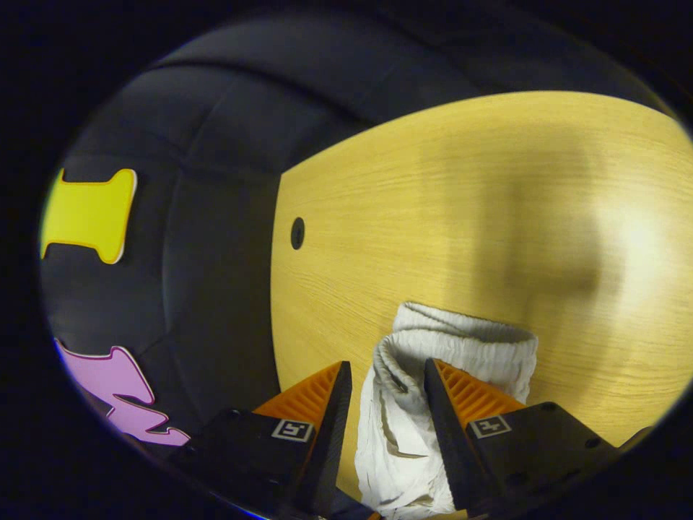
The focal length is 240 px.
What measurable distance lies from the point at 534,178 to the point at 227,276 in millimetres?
559

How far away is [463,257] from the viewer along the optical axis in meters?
0.17

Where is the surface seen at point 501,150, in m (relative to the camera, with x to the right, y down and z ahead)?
(0.128, -0.109, 0.144)

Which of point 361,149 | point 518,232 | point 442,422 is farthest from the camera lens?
point 361,149

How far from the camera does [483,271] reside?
0.515ft

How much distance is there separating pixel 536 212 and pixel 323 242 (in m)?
0.28

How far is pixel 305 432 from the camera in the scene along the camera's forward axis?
0.213ft

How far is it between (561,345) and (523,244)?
0.298 feet

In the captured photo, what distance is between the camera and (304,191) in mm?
423

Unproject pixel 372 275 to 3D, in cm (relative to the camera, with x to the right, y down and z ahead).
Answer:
(2.9, 2.0, 25.9)

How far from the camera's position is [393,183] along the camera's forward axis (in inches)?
9.65

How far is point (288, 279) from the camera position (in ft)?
1.45

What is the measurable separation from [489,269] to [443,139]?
0.515 ft

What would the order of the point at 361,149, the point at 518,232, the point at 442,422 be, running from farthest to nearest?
1. the point at 361,149
2. the point at 518,232
3. the point at 442,422

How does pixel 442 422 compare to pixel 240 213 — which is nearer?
pixel 442 422

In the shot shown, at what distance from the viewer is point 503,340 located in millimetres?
132

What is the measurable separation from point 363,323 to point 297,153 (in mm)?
464

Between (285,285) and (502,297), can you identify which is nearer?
(502,297)

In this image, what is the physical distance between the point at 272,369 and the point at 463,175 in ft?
2.00

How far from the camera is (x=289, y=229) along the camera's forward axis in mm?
459

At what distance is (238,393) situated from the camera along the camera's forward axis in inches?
16.96

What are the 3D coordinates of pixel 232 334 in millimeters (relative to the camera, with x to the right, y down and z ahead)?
(-280, 195, 480)

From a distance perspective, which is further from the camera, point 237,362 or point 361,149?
point 237,362
